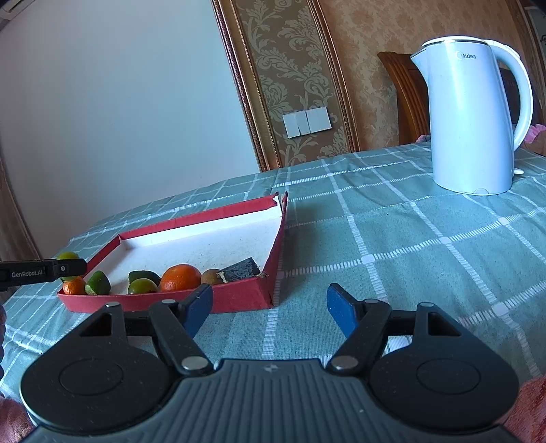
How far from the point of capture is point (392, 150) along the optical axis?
0.593 meters

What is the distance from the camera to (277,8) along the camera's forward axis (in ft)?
2.282

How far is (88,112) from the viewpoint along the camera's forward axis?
784mm

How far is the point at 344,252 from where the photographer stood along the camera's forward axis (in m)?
0.258

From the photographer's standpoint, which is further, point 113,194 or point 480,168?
point 113,194

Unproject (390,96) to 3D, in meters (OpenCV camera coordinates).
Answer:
(0.533, -0.580, 0.932)

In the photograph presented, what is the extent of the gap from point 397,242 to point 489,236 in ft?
0.359

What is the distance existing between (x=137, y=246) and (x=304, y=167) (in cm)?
42.2

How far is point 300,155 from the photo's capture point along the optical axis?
0.914 meters

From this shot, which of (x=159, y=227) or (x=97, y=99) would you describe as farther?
(x=97, y=99)

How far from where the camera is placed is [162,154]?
89.1 cm

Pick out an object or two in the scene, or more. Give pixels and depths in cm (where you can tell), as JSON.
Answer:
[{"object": "tomato", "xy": [67, 256]}, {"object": "checked green tablecloth", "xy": [410, 239], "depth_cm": 23.9}, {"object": "tray", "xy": [278, 249]}, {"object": "white electric kettle", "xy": [473, 123], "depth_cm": 24.3}]

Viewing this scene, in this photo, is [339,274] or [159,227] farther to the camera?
[159,227]

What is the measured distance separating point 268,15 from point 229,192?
71.5cm

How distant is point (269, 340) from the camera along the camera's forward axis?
0.178m

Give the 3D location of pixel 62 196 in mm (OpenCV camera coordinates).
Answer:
(-950, -139, 873)

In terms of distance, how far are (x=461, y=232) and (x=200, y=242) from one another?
340 millimetres

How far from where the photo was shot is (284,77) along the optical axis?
2.638 ft
